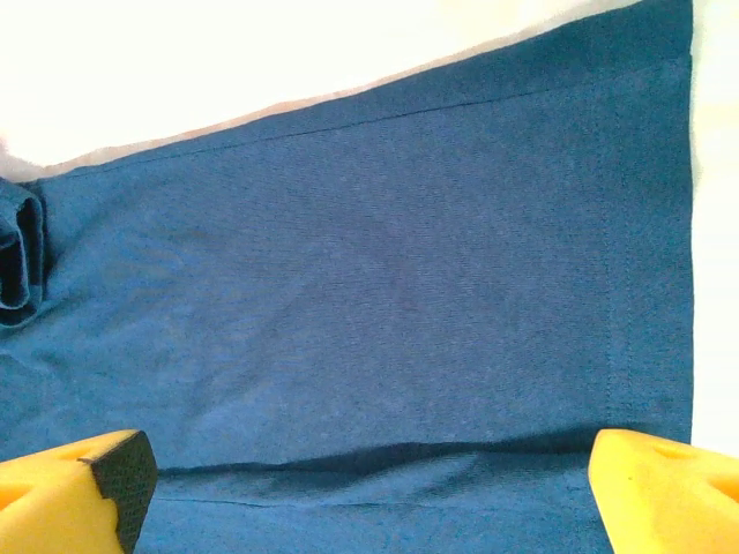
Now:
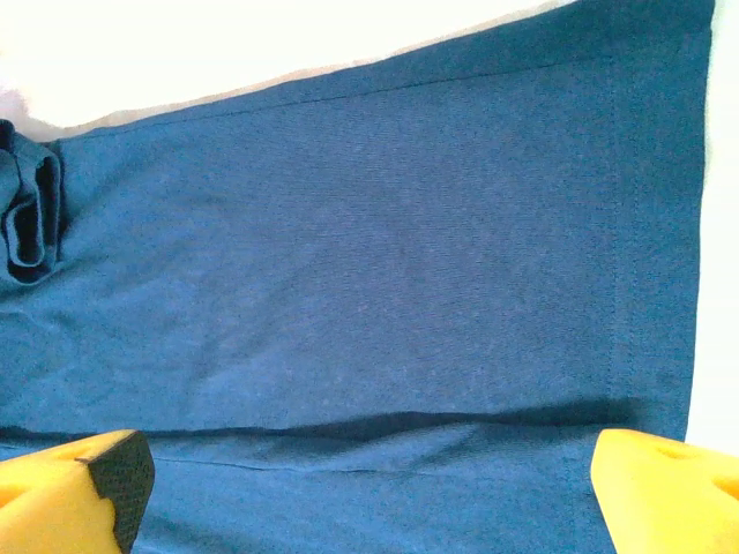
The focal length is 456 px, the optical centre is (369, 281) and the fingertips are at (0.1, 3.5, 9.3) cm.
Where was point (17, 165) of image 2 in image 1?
out of view
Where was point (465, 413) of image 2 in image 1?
[465, 443]
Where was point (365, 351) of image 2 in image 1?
[360, 383]
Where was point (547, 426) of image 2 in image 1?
[549, 454]
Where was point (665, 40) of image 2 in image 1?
[646, 66]
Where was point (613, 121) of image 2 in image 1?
[599, 146]
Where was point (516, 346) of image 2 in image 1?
[514, 374]
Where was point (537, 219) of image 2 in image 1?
[527, 246]
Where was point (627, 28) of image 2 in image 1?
[607, 55]
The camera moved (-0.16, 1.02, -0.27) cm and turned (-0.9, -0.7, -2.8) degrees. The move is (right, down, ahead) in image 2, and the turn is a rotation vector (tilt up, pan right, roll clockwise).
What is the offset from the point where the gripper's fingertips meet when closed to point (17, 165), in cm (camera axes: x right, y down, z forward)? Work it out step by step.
In image 1: out of view, so can't triangulate
Depth by eye ≈ 23.5 cm
Right of the camera ≈ -18.4 cm
Down from the camera ≈ -6.1 cm
Offset = (right, down, depth) - fingertips = (-18.4, -6.1, 23.5) - (0.1, 3.5, 9.3) = (-18.5, -9.6, 14.2) cm
Between the fingers? no
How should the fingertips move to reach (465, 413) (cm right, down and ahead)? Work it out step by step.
In image 1: (465, 443)
Lens distortion: small
With the camera's turn undone = (465, 443) rotated by (0.9, 0.7, 2.8) degrees = (462, 440)
Shift in y = 440 - 413 = 27 px
Pixels from centre = 440 - 281 = 159 px
Depth = (focal length × move down - pixels from centre × move ahead) / shift = (456 × 1.02 - 159 × (-0.27)) / 27 = (465.12 - (-42.93)) / 27 = 508.05 / 27 = 18.8 cm
Right of the camera = (x - centre x) × depth / focal length = (465 - 369) × 18.8 / 456 = 4.0 cm
Down from the camera = (y - centre y) × depth / focal length = (413 - 281) × 18.8 / 456 = 5.4 cm
Offset = (right, down, depth) - fingertips = (4.0, 5.4, 18.8) - (0.1, 3.5, 9.3) = (3.9, 1.9, 9.5) cm
Between the fingers? no
